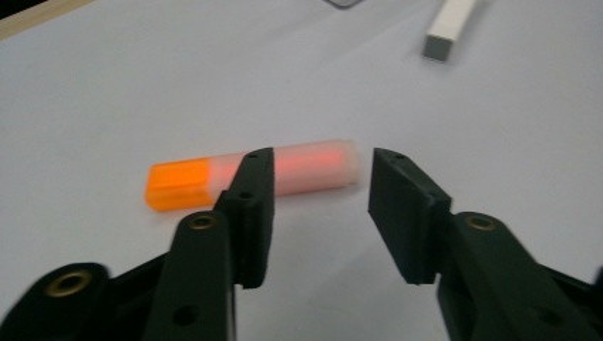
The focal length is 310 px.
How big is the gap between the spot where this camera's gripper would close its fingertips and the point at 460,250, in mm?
53

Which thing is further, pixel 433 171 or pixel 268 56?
pixel 268 56

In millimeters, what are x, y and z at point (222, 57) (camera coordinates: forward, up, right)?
(238, 88, -61)

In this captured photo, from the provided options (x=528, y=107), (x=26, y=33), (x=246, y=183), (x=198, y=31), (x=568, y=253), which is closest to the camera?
(x=246, y=183)

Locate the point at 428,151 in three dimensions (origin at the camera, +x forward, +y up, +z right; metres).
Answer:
(0.176, 0.011, 0.073)

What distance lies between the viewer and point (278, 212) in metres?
0.166

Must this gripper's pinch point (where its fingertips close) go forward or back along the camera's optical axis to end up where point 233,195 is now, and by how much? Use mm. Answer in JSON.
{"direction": "back", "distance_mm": 32}

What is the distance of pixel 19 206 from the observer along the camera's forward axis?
0.599 feet

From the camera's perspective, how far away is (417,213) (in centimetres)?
8.1

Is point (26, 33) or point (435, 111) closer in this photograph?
point (435, 111)

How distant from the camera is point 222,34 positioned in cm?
25.4

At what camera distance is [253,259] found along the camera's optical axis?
81 millimetres

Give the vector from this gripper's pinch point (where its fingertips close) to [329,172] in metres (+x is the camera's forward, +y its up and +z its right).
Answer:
(0.049, 0.001, 0.004)

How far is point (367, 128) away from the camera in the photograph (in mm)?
189

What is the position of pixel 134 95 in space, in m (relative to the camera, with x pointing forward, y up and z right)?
(0.224, 0.055, -0.122)

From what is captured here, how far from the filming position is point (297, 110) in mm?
202

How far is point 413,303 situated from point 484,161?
88 millimetres

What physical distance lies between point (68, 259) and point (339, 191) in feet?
0.488

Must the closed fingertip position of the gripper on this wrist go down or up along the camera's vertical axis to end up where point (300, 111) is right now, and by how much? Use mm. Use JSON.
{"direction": "up", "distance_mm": 41}

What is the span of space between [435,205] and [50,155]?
0.774 feet

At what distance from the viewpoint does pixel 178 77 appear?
231mm

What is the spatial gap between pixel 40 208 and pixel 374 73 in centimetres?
22.6

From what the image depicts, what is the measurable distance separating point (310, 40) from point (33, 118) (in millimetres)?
212

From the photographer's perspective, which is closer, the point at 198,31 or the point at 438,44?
the point at 438,44

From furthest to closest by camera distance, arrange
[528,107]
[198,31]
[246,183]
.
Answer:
[198,31], [528,107], [246,183]

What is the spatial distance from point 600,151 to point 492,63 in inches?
3.21

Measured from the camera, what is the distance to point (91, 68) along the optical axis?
247mm
